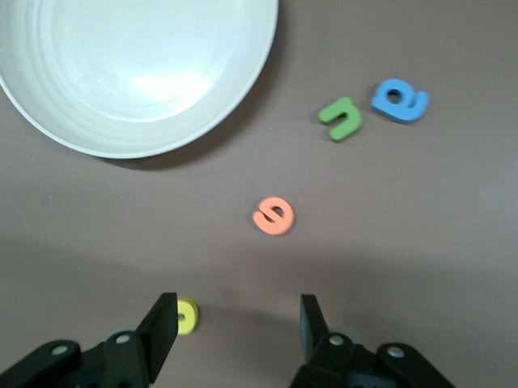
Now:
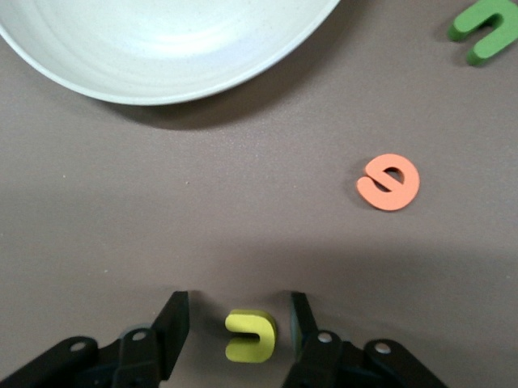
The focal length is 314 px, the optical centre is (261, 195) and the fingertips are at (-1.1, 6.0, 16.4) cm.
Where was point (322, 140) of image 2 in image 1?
[233, 184]
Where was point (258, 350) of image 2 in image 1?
[185, 325]
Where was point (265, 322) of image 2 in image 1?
[189, 306]
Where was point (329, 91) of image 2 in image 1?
[240, 151]
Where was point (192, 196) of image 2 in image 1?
[144, 216]
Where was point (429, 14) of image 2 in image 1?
[307, 104]
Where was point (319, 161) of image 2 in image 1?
[231, 198]
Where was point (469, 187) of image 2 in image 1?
[326, 221]
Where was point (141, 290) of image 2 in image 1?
[106, 282]
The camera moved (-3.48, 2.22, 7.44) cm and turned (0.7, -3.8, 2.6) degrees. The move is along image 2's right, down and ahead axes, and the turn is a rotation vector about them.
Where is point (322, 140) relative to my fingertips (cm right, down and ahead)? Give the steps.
Same point in image 1: (233, 184)
Lens distortion: small
Without the rotation = (233, 184) rotated by (-0.7, 3.8, -2.6) degrees = (254, 189)
Disparity in x = 254 - 322 = -68 px
Pixels from centre = 254 - 261 = -7 px
Depth = (focal length * move right - pixels from centre * move ahead) / disparity = (314 * (-3.48) - (-7) * 7.44) / (-68) = (-1092.72 - (-52.08)) / (-68) = -1040.64 / (-68) = 15.3 cm
Right of the camera = (x - centre x) * depth / focal length = (322 - 261) * 15.3 / 314 = 3.0 cm
Down from the camera = (y - centre y) * depth / focal length = (140 - 195) * 15.3 / 314 = -2.7 cm
Offset = (right, down, depth) - fingertips = (3.0, -2.7, 15.3) - (-1.1, 6.0, 16.4) = (4.1, -8.7, -1.1) cm
Is that point where the fingertips would close? no
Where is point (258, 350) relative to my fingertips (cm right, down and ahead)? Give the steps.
Same point in image 1: (185, 325)
Lens distortion: small
Without the rotation = (185, 325) rotated by (-0.7, 3.8, -2.6) degrees = (212, 331)
Disparity in x = 212 - 258 = -46 px
Pixels from centre = 212 - 261 = -49 px
Depth = (focal length * move right - pixels from centre * move ahead) / disparity = (314 * (-3.48) - (-49) * 7.44) / (-46) = (-1092.72 - (-364.56)) / (-46) = -728.16 / (-46) = 15.8 cm
Right of the camera = (x - centre x) * depth / focal length = (258 - 261) * 15.8 / 314 = -0.2 cm
Down from the camera = (y - centre y) * depth / focal length = (350 - 195) * 15.8 / 314 = 7.8 cm
Offset = (right, down, depth) - fingertips = (-0.2, 7.8, 15.8) - (-1.1, 6.0, 16.4) = (0.9, 1.8, -0.6) cm
Is that point where the fingertips would close? no
